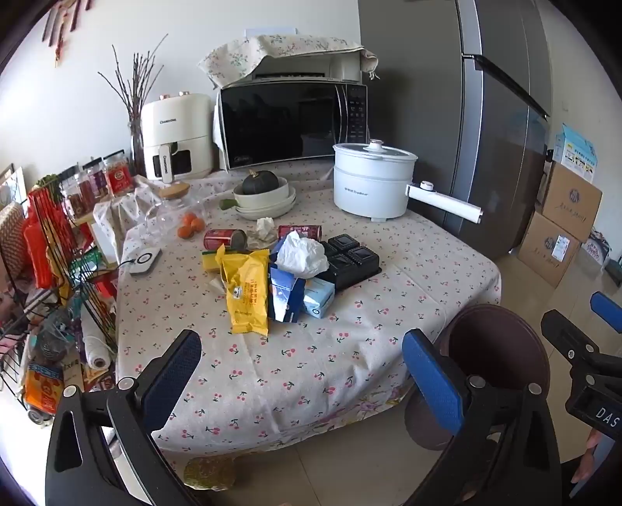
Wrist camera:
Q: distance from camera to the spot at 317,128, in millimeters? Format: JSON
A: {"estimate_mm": 646}
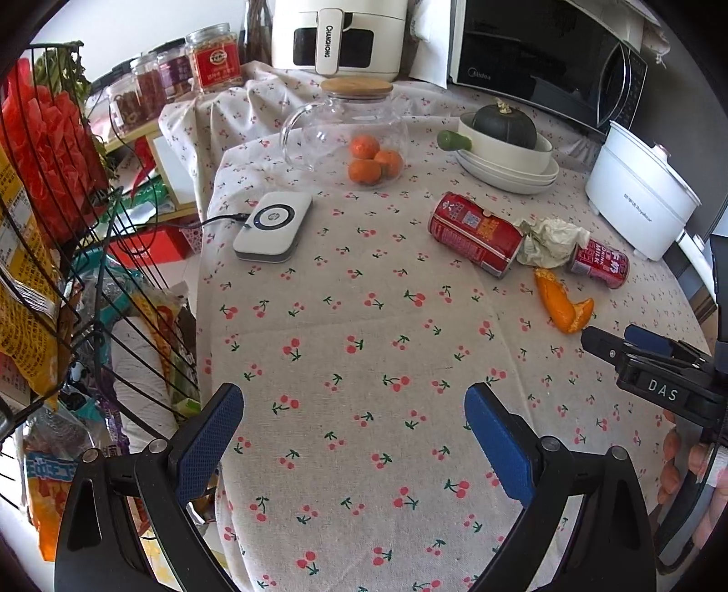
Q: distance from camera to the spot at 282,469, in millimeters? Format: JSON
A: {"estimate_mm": 155}
